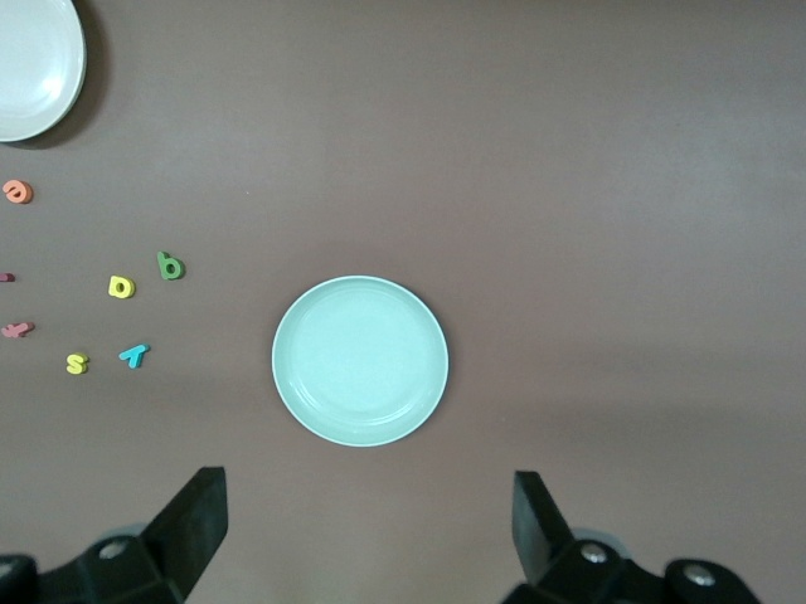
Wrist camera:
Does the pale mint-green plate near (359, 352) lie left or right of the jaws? Left.
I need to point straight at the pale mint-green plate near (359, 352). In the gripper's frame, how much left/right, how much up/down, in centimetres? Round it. Left 4 cm, down 4 cm.
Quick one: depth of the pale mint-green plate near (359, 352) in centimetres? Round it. 57 cm.
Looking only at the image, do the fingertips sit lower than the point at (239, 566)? No.
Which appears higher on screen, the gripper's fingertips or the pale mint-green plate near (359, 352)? The pale mint-green plate near (359, 352).
